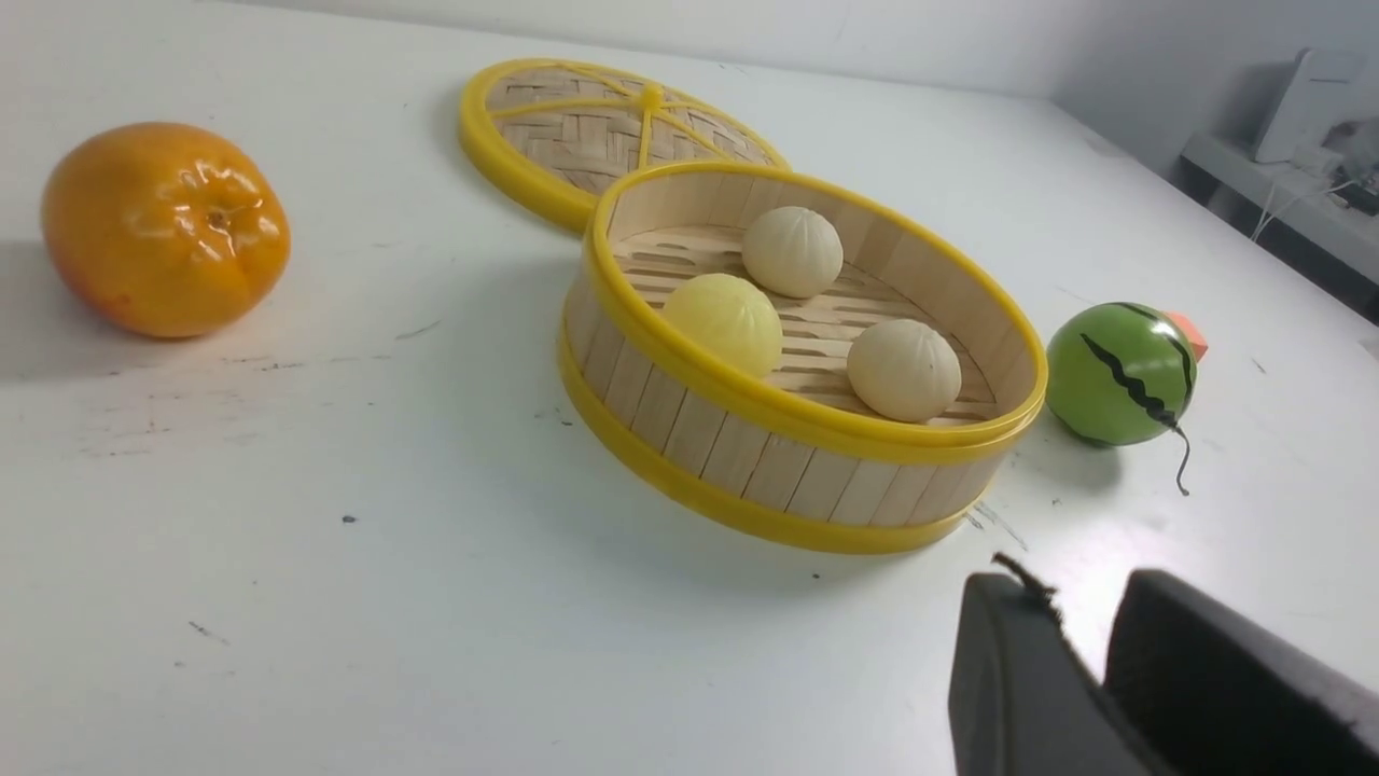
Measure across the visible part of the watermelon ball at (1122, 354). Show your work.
Real span: about 7.3 cm
Endpoints: (1122, 303), (1122, 444)
Apparent span = 444 - 303 = 141 px
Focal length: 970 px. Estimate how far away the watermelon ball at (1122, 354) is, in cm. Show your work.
Distance = focal length * real span / apparent span = 970 * 7.3 / 141 = 50.2 cm
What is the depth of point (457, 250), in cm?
48.9
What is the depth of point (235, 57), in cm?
58.0
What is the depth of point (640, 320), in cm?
37.7
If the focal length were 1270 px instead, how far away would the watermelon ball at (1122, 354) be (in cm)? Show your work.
Distance = focal length * real span / apparent span = 1270 * 7.3 / 141 = 65.8 cm
